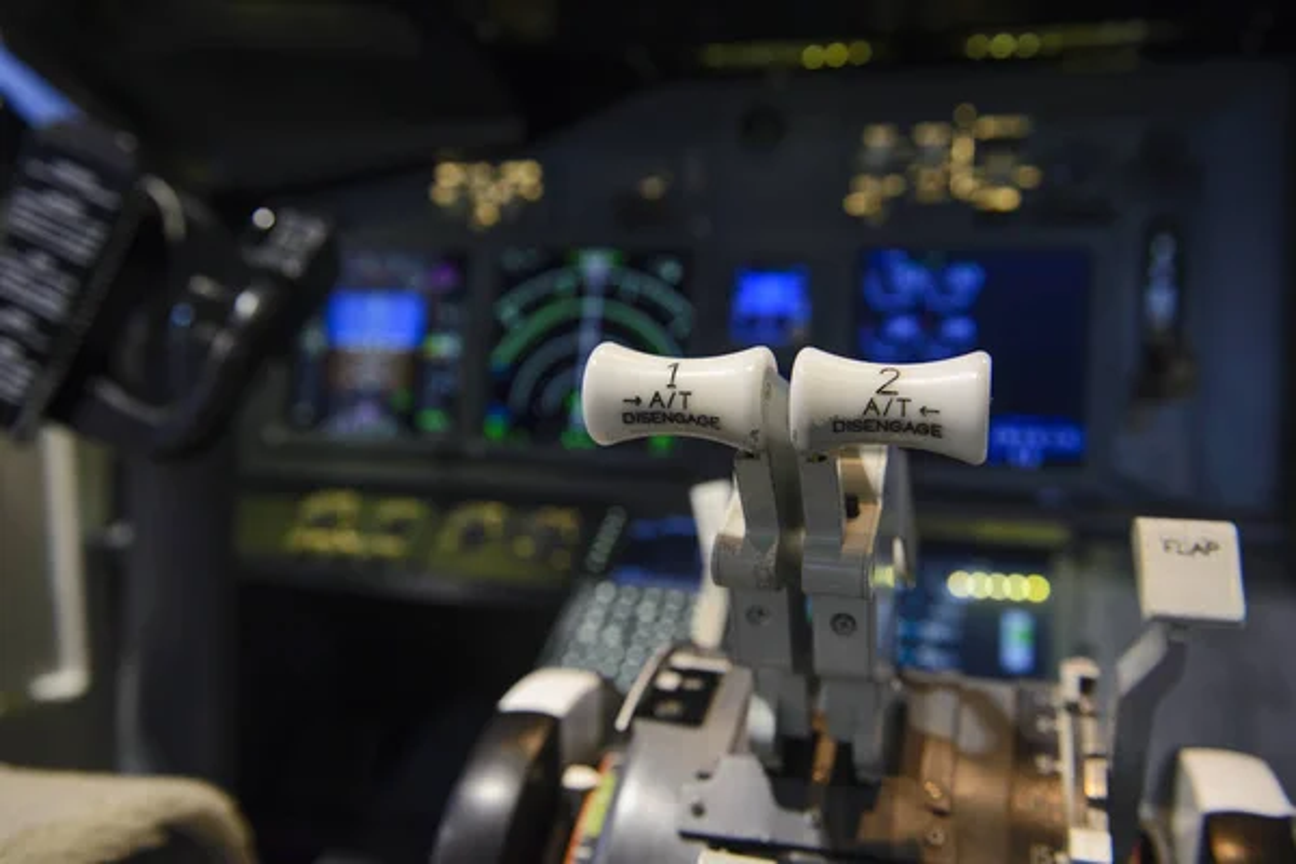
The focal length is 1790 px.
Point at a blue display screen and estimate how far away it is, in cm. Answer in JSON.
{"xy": [999, 327], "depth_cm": 158.2}
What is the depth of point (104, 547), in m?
1.805
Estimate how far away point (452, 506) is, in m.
1.771
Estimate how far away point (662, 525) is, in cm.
166.0
